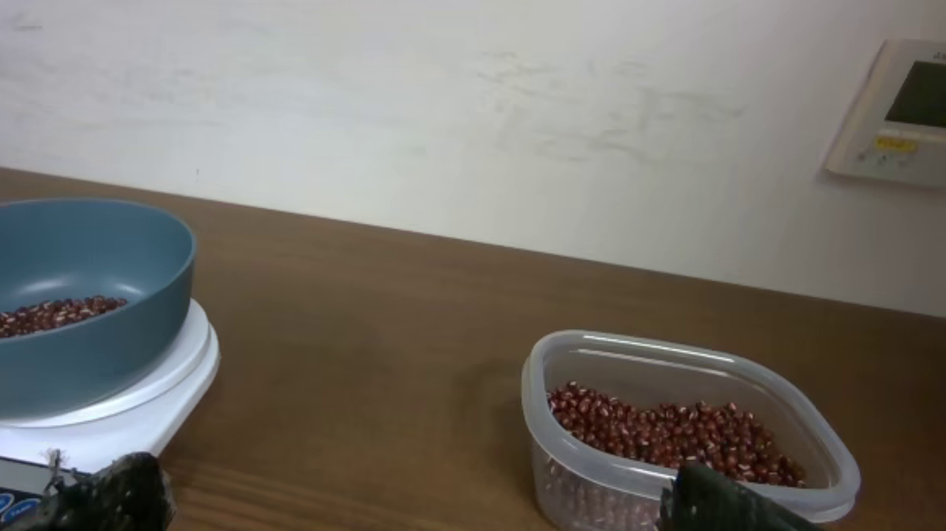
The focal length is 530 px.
fingertip distance (the bowl near [8, 257]) ... 368 millimetres
